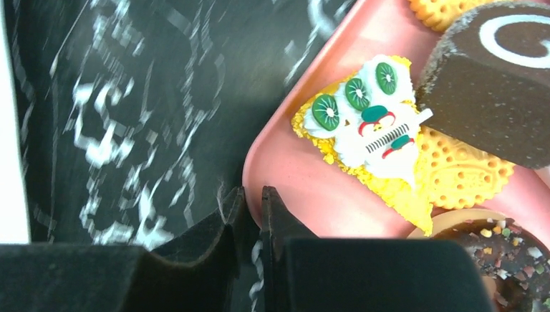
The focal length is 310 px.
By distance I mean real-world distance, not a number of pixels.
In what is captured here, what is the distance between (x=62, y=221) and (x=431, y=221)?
186 mm

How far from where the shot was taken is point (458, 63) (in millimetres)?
107

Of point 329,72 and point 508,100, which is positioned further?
point 329,72

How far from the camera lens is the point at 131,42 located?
0.486 feet

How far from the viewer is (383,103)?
122mm

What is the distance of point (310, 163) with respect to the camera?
0.148m

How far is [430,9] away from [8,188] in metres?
0.224

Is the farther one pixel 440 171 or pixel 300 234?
pixel 440 171

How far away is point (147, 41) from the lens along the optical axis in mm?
148

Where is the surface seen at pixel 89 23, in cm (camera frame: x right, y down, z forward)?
(-9.0, -6.4, 14.7)

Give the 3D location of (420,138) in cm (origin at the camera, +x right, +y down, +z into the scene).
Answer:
(6.1, -0.7, 13.2)

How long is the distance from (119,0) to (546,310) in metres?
0.227

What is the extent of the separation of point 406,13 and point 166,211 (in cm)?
15.0

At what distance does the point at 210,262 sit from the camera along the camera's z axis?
64 millimetres

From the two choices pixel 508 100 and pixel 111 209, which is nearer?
pixel 508 100

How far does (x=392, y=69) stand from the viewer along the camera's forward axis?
12.3cm

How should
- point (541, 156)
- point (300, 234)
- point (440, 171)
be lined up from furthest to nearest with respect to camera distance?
point (440, 171)
point (541, 156)
point (300, 234)

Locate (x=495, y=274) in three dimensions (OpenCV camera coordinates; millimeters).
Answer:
(91, 49, 128)

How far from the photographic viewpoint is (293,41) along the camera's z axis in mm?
146

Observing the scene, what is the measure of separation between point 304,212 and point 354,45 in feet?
0.267

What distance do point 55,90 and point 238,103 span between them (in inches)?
3.68

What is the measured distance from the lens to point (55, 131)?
157mm

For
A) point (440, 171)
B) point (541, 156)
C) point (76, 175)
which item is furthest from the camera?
point (76, 175)
